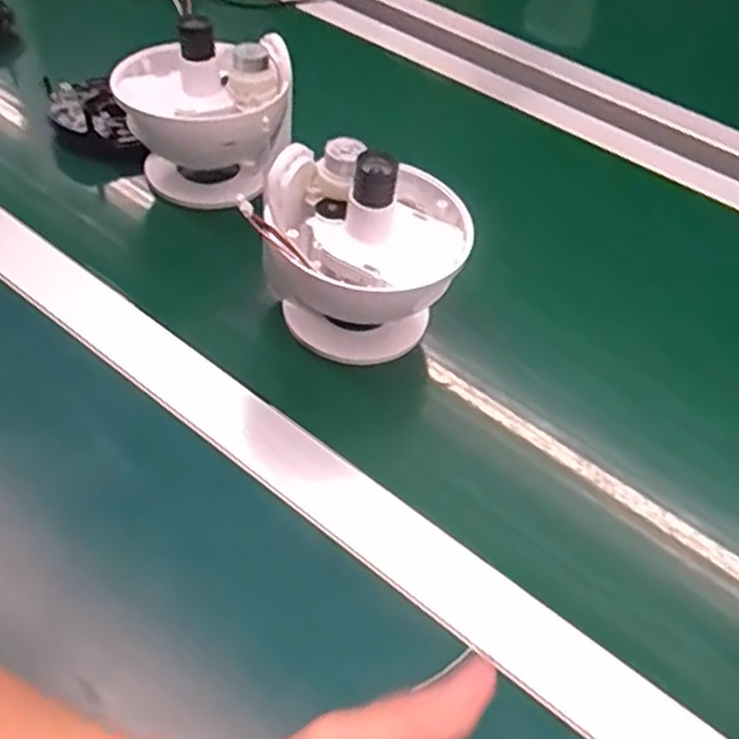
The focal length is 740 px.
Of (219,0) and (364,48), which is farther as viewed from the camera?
(219,0)

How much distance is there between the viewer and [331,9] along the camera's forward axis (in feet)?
2.680

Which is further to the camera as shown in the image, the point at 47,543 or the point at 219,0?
the point at 219,0

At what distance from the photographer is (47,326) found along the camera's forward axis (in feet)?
1.408

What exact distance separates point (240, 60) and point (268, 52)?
0.80 inches

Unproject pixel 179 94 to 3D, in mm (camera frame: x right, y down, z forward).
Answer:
(-130, -189, 510)

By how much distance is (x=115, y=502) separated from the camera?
14.24 inches

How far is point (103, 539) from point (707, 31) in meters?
1.289

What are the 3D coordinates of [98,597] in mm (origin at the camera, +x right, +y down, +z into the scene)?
(-127, 107, 347)

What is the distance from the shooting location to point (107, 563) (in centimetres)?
35.2

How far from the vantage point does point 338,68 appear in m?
0.828

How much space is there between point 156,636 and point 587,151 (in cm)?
76.4

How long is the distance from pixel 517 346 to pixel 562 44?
0.661 meters

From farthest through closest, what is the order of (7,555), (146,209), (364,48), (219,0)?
(219,0)
(364,48)
(146,209)
(7,555)

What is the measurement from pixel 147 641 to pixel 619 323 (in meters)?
0.781

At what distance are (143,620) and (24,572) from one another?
0.059 metres

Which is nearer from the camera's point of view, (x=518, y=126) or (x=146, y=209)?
(x=146, y=209)

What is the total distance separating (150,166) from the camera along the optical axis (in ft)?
1.886

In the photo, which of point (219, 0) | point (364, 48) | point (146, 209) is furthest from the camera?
point (219, 0)

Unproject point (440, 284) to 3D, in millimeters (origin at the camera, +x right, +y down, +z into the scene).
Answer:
(39, -47, 415)

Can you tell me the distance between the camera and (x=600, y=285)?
957 mm

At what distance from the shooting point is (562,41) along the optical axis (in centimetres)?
133.5

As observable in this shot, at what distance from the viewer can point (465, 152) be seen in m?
0.898
